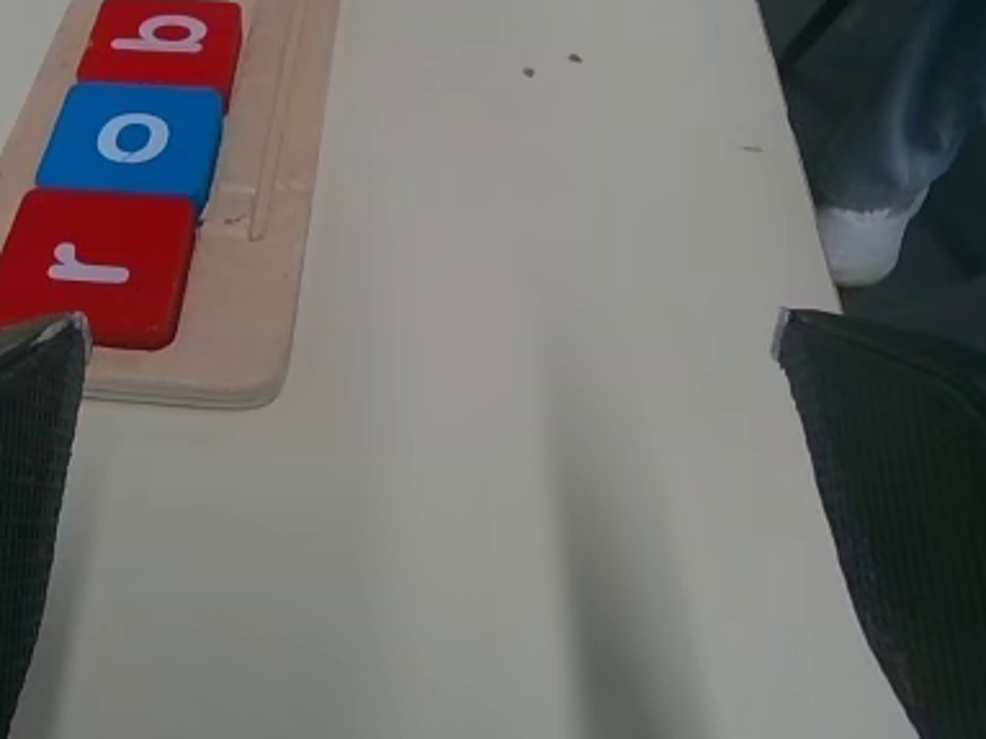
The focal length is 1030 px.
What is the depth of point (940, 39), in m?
0.97
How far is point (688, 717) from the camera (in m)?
0.16
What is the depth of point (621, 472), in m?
0.18
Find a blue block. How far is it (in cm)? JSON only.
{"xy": [127, 140], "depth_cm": 22.2}
